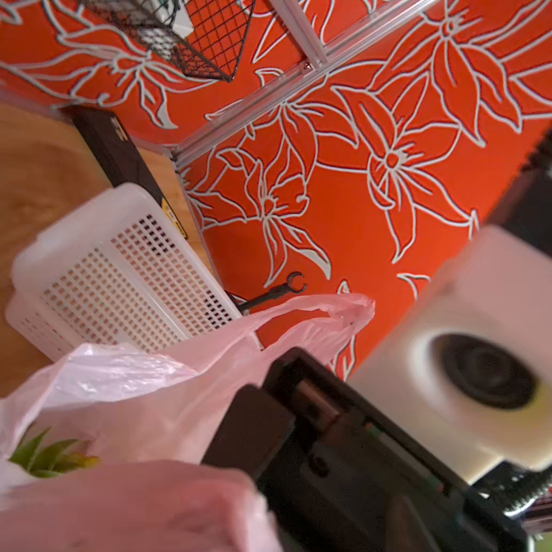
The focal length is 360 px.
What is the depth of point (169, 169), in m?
0.806
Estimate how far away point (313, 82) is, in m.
0.793
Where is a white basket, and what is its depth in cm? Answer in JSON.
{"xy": [111, 279], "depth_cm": 56.7}
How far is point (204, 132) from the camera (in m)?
0.857
